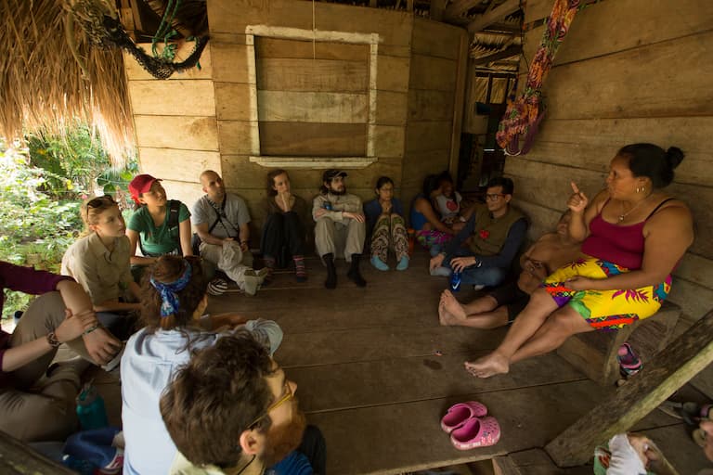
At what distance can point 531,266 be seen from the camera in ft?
8.55

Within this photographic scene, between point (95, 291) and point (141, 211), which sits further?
point (141, 211)

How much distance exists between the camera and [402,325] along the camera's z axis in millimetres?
2633

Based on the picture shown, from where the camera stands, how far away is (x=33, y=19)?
127 inches

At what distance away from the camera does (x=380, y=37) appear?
3.65 meters

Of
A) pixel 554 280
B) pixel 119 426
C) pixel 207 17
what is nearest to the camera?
pixel 119 426

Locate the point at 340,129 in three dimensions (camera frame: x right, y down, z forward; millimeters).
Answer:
(-182, -1212, 3898)

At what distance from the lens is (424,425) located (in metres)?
1.77

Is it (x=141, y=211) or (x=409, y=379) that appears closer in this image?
(x=409, y=379)

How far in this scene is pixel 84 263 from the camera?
6.91 ft

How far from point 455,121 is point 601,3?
2.16m

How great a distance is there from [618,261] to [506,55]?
4818 millimetres

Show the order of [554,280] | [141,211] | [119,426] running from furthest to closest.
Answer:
[141,211] → [554,280] → [119,426]

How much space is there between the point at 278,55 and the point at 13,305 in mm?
4832

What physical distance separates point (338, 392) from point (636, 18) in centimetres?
282

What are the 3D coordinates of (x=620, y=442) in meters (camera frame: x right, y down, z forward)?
(0.99, 0.77, 1.30)

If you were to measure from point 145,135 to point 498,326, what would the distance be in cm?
395

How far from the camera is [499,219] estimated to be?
2996 mm

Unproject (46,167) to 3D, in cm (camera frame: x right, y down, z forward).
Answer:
(-537, -122, 604)

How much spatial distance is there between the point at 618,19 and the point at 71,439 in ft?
11.9

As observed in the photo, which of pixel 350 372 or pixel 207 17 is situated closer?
pixel 350 372

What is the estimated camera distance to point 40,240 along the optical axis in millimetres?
5199

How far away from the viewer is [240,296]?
2998 millimetres
